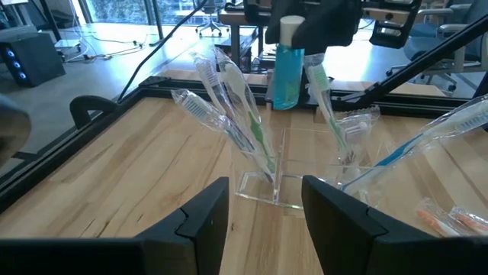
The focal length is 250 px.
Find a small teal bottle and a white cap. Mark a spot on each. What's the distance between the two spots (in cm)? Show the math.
Small teal bottle: at (288, 65), depth: about 23.6 cm
White cap: at (290, 22), depth: about 21.2 cm
Offset across the image: about 3.0 cm
Depth offset = 23.6 - 21.2 = 2.4 cm
Total distance = sqrt(offset across the image^2 + depth offset^2) = sqrt(3.0^2 + 2.4^2) = 3.8 cm
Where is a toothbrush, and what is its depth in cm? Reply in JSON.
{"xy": [468, 118], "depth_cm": 21.9}
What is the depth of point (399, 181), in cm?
35.5
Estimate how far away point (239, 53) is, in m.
1.88
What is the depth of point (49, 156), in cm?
38.9
